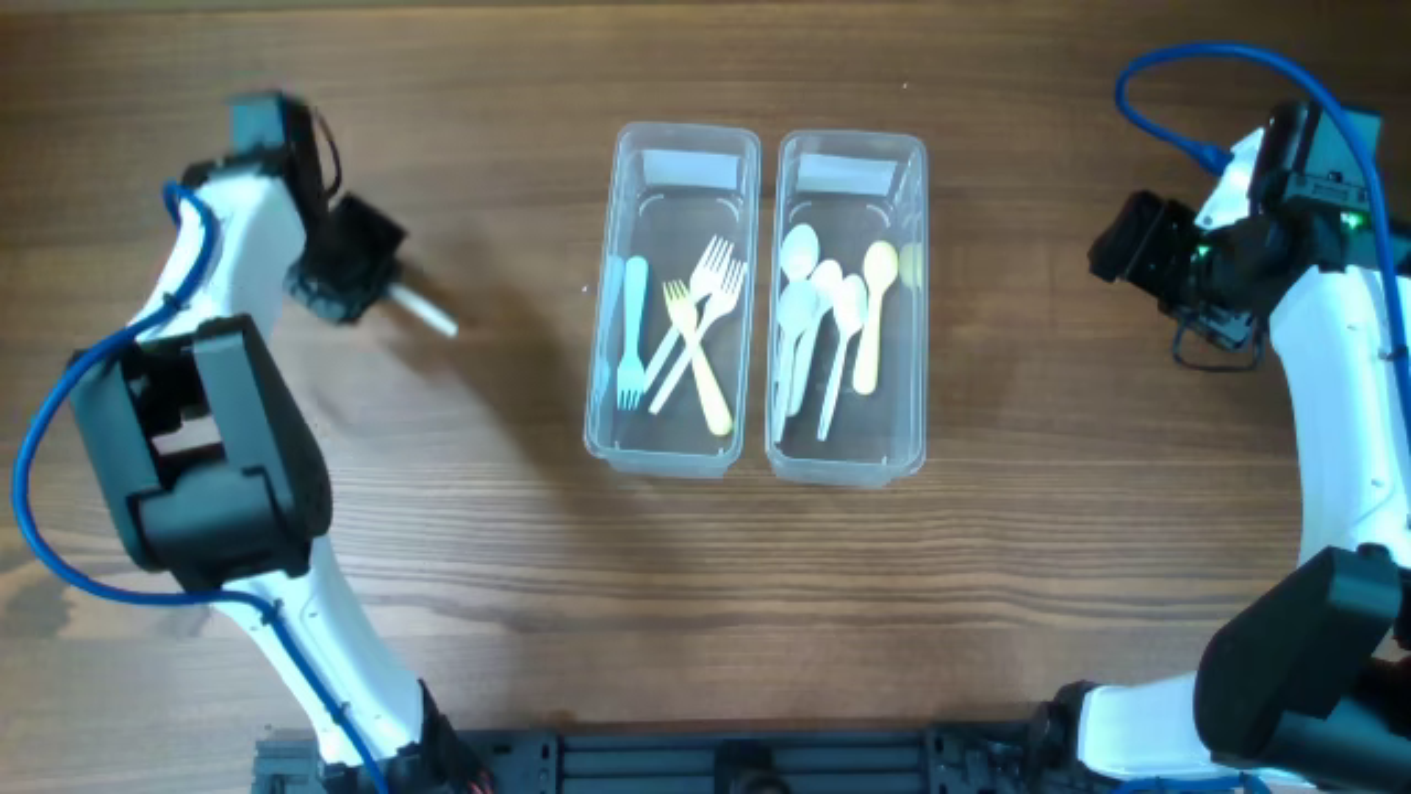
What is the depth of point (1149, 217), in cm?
73.1
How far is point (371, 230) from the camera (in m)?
0.84
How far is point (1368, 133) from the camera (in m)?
0.59
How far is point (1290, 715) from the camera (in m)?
0.44
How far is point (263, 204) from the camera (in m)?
0.63
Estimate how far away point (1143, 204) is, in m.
0.73
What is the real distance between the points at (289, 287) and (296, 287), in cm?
0.6
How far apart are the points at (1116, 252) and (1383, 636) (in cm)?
38.6
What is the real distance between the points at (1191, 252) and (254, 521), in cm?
61.2
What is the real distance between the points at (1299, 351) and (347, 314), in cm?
69.0
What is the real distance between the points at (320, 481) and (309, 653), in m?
0.11
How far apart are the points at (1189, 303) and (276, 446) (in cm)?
59.6
